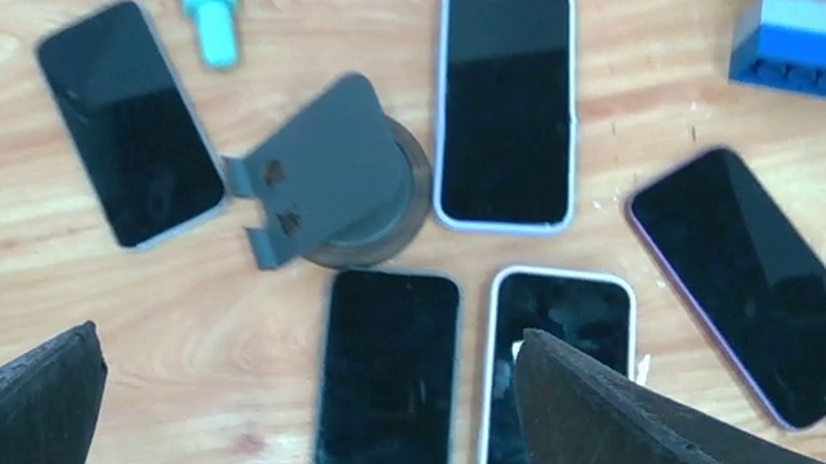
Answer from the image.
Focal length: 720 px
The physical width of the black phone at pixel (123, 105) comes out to sixty-nine millimetres.
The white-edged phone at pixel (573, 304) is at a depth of three hundred seventy-seven millimetres.
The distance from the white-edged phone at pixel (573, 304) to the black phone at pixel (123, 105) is two hundred seventy-five millimetres.
